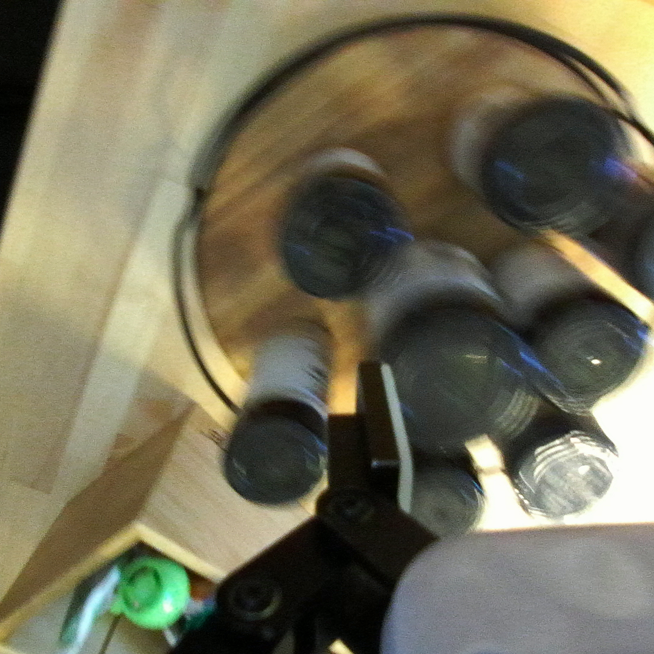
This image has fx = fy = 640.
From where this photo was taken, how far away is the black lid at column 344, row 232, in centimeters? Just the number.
21.4

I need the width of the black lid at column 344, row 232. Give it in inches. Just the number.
1.5

